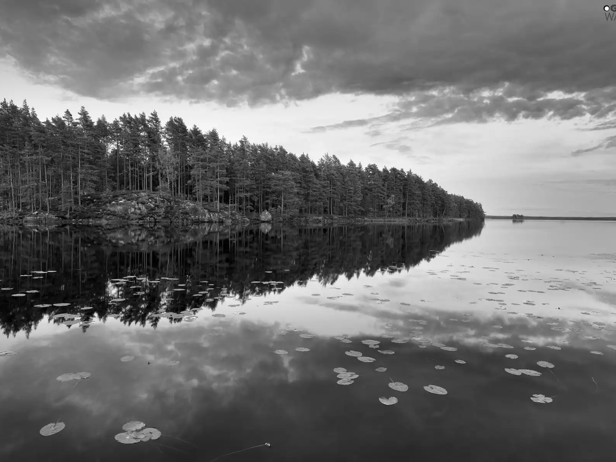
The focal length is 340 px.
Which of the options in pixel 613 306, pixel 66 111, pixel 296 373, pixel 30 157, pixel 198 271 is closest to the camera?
pixel 296 373

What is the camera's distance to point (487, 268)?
71.0 feet

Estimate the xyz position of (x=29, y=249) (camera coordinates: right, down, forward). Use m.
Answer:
(-20.70, 1.37, 24.92)

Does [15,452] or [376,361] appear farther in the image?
[376,361]

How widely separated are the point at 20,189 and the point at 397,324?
255 ft

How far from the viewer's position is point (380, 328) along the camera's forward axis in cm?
980

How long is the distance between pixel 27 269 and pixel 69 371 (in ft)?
47.2

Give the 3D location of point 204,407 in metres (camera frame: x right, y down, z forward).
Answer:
(-1.70, 2.88, 5.52)

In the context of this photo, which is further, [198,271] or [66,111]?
[66,111]

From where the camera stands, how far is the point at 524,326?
10129 mm

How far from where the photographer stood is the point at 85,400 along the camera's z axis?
5639mm

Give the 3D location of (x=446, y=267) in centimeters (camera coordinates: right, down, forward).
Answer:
(893, 236, 2196)

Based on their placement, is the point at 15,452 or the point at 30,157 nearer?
the point at 15,452

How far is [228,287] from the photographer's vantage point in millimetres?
14616

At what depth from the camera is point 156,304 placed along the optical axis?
38.4 ft

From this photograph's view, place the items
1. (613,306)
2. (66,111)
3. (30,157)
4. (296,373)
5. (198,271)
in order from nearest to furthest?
1. (296,373)
2. (613,306)
3. (198,271)
4. (30,157)
5. (66,111)

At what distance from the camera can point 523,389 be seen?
6.39m

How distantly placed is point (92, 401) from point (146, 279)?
10841 mm

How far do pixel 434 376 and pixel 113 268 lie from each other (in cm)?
1711

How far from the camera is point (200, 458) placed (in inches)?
172

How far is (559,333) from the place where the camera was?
960 cm

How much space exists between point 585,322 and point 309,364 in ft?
30.9

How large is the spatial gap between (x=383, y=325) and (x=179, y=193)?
74085 millimetres
